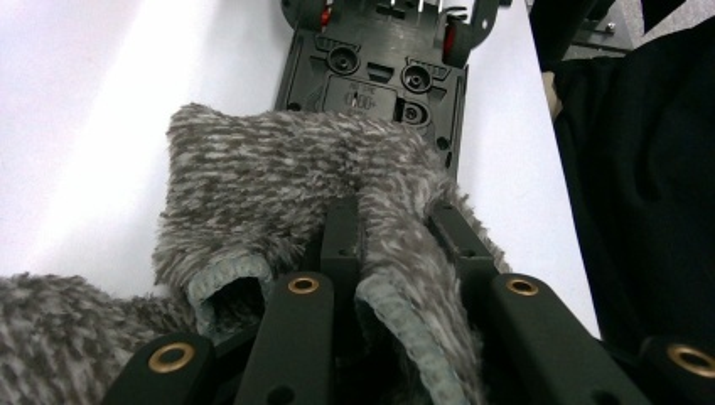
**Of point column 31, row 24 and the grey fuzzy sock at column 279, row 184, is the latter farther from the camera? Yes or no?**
no

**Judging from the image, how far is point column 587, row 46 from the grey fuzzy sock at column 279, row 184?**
approx. 55.6 inches

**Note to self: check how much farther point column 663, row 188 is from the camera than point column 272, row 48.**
approx. 1.7 inches

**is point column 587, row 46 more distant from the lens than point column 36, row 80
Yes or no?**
yes

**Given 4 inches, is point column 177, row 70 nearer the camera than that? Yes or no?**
no

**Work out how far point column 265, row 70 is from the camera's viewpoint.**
approx. 6.8 inches

